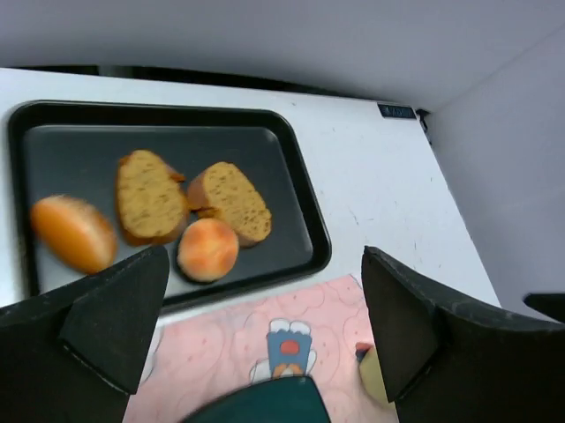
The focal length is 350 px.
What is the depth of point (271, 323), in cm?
39.1
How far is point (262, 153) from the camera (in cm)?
46.6
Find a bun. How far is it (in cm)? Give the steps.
Pixel: (208, 247)
Edge pixels: (207, 218), (207, 281)
Size in pixels = 281 − 218 = 63 px
Physical size ≈ 6.4 cm
Distance = focal length × physical size / size in pixels = 350 × 6.4 / 63 = 35.6 cm
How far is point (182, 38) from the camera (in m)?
0.392
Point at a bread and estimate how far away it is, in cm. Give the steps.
Pixel: (69, 225)
Edge pixels: (54, 252), (96, 211)
Size in pixels = √((96 − 54)² + (252 − 211)²) = 59 px
Physical size ≈ 4.9 cm
Distance = focal length × physical size / size in pixels = 350 × 4.9 / 59 = 29.1 cm
